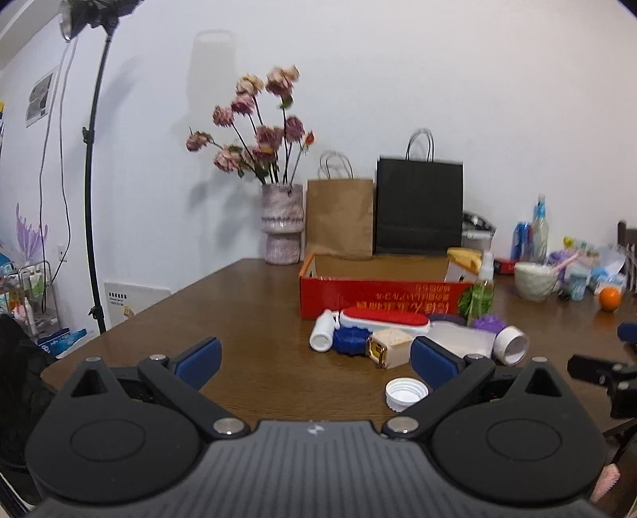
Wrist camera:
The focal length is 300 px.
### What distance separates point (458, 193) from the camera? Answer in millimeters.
771 mm.

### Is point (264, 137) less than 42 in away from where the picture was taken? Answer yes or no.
Yes.

